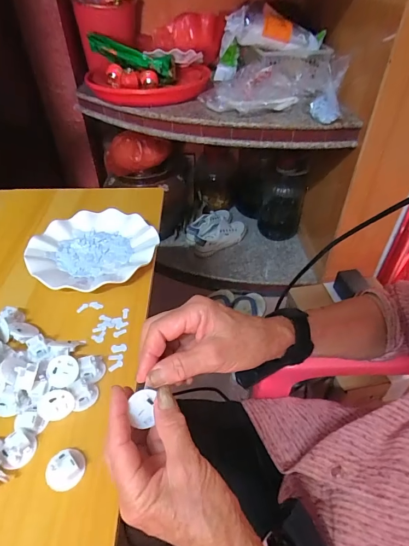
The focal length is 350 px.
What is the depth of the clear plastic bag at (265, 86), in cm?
86.4
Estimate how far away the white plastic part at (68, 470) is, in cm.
30.7
